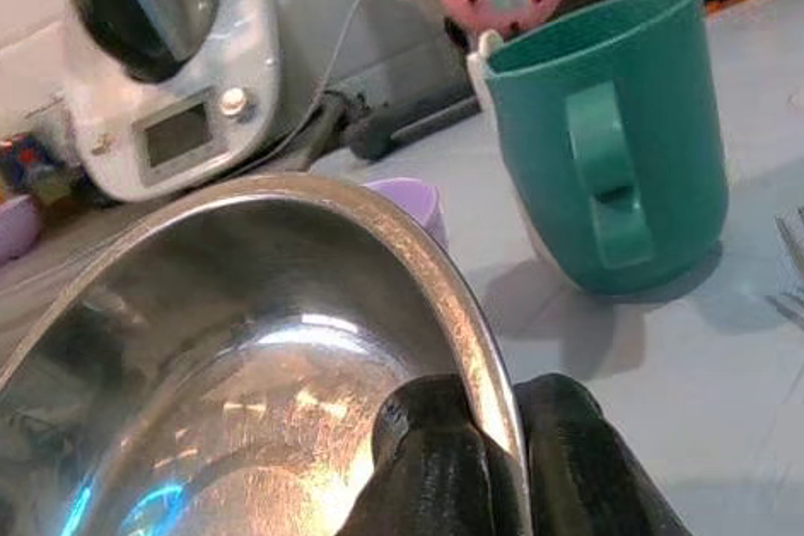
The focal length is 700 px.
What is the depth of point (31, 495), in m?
0.172
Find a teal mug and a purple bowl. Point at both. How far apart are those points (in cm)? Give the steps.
Teal mug: at (603, 94), depth: about 20.4 cm
Purple bowl: at (2, 233), depth: about 95.8 cm
Difference in the image plane: about 67.2 cm
Depth difference = 95.8 - 20.4 = 75.4 cm
Total distance = sqrt(difference in the image plane^2 + depth difference^2) = sqrt(67.2^2 + 75.4^2) = 101.0 cm
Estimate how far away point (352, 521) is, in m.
0.070
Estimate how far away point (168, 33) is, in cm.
78.7
